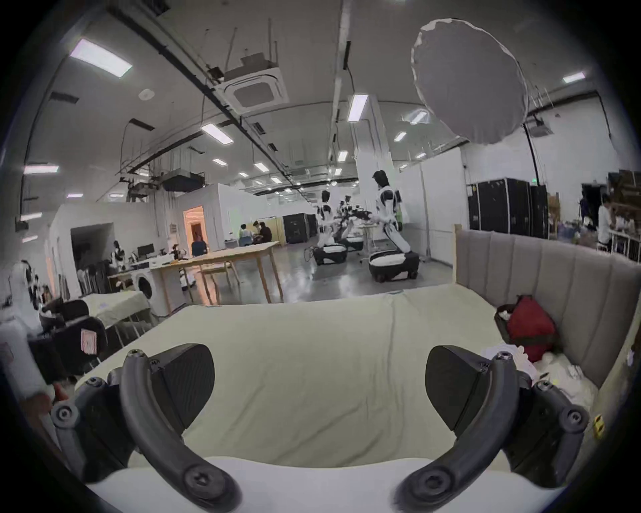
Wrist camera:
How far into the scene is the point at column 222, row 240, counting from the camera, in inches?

Maybe 262.6 inches.

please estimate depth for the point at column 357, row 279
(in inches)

The point at column 357, row 279 sits about 114.5 inches away.

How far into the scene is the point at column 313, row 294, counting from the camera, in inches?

Close to 101.3 inches.

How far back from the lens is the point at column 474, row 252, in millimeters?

Roughly 806 millimeters from the viewpoint.

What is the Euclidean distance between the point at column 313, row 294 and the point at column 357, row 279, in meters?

approx 0.777 meters

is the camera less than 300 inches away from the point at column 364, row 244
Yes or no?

Yes.

